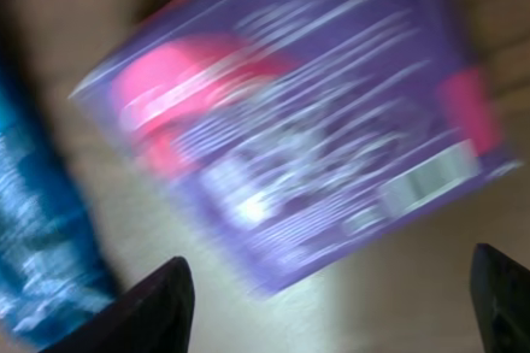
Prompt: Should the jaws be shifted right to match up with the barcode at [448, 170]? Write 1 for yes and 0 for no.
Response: 1

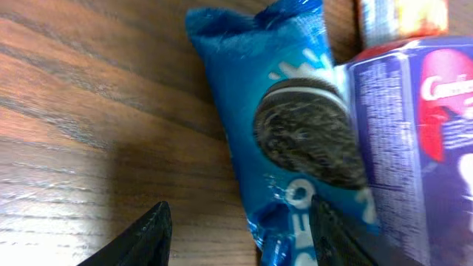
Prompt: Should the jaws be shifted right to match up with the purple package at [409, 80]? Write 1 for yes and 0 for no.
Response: 1

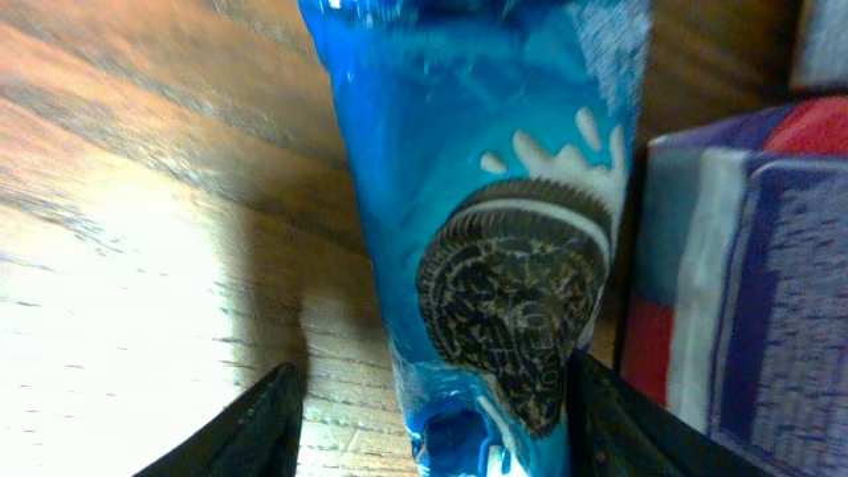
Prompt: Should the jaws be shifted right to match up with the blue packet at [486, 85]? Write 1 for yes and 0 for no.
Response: 1

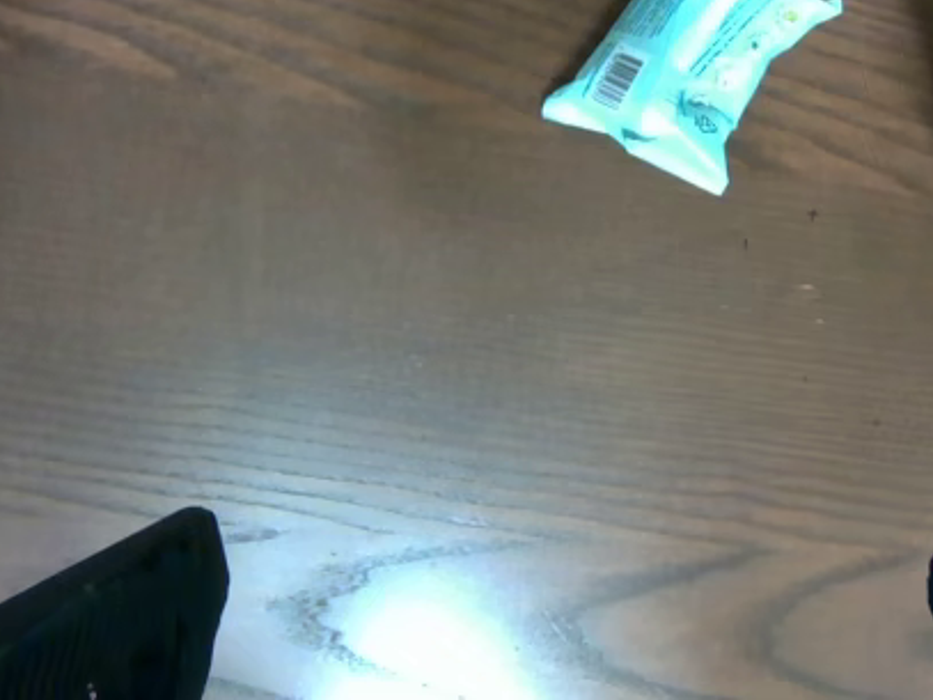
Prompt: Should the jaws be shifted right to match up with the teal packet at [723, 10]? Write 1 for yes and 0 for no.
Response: 1

